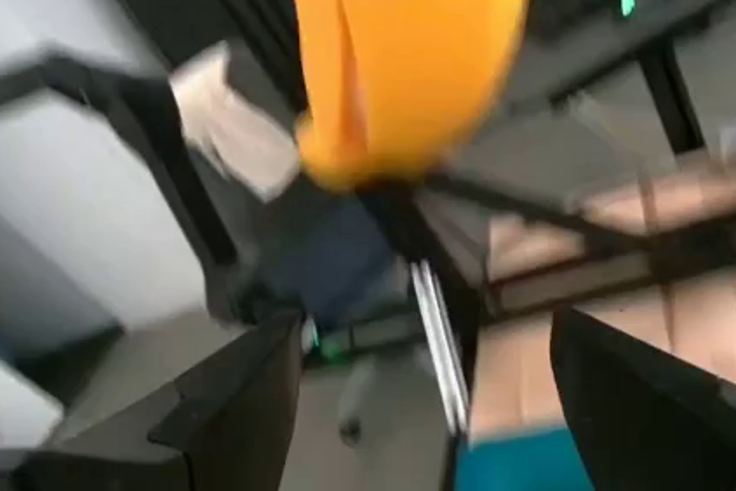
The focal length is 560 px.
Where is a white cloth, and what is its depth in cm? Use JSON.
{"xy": [232, 131], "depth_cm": 170.8}
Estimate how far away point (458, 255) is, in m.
0.59
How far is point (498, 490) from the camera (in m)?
0.44
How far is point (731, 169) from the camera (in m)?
0.58
